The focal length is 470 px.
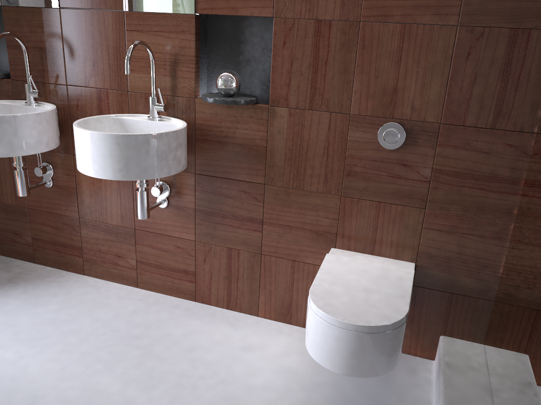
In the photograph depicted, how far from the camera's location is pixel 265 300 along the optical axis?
2089mm

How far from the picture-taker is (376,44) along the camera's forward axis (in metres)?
1.61

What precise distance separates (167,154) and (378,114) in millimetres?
775

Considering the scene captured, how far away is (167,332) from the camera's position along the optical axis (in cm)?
199

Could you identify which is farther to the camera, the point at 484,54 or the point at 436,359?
the point at 436,359

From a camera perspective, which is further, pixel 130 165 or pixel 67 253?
pixel 67 253

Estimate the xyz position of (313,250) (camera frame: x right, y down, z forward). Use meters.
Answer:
(0.18, 0.20, 1.94)

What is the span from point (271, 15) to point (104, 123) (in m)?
0.80

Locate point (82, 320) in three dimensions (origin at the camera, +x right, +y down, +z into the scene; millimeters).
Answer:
(-815, 515, 2033)

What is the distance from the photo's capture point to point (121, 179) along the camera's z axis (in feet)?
5.40

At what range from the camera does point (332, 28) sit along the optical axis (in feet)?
5.40

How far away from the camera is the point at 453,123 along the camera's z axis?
5.26 feet

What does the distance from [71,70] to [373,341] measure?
1.67 meters

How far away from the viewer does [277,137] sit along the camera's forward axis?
1.84m

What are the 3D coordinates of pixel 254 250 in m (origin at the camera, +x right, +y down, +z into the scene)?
(-0.07, 0.21, 2.03)

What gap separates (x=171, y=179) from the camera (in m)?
2.05

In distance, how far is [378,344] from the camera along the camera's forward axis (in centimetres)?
138

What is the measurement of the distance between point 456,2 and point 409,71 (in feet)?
0.81

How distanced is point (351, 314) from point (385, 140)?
641 millimetres

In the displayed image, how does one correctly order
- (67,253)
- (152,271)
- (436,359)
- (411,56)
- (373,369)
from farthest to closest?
(67,253)
(152,271)
(436,359)
(411,56)
(373,369)

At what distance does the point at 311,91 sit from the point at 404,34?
37 cm

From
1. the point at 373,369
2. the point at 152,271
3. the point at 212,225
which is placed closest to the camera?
the point at 373,369

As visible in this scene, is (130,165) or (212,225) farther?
(212,225)
